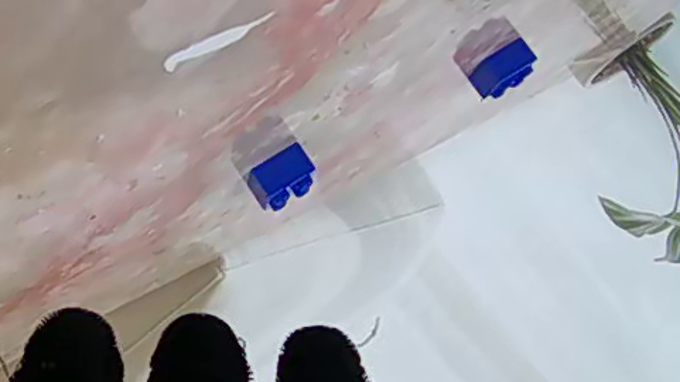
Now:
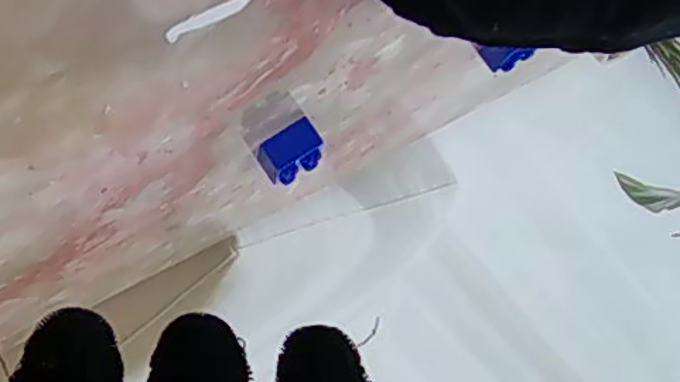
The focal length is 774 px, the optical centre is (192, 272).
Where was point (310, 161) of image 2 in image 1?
[301, 188]
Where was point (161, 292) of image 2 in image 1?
[148, 313]
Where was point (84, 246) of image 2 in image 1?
[69, 272]
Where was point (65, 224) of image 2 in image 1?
[52, 251]
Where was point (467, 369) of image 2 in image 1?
out of view
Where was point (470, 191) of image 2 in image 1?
[455, 214]
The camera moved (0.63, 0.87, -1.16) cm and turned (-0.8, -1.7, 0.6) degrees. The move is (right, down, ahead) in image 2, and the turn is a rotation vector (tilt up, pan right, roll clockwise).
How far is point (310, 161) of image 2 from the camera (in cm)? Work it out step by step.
In image 1: (301, 188)
Lens distortion: small
Without the rotation = (301, 188) rotated by (0.8, 1.7, -0.6) degrees = (324, 175)
Parallax in x = 324 - 310 = 14 px
Pixels from centre = 324 - 192 = 132 px
Depth = (focal length * move right - pixels from centre * move ahead) / parallax = (774 * 0.63 - 132 * (-1.16)) / 14 = (487.62 - (-153.12)) / 14 = 640.74 / 14 = 45.8 cm
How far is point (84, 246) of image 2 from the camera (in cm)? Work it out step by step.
In image 1: (69, 272)
Lens distortion: small
Without the rotation = (69, 272) rotated by (0.8, 1.7, -0.6) degrees = (92, 262)
Parallax in y = 262 - 246 = 16 px
Pixels from centre = 262 - 272 = -10 px
Depth = (focal length * move down - pixels from centre * move ahead) / parallax = (774 * 0.87 - (-10) * (-1.16)) / 16 = (673.38 - 11.6) / 16 = 661.78 / 16 = 41.4 cm
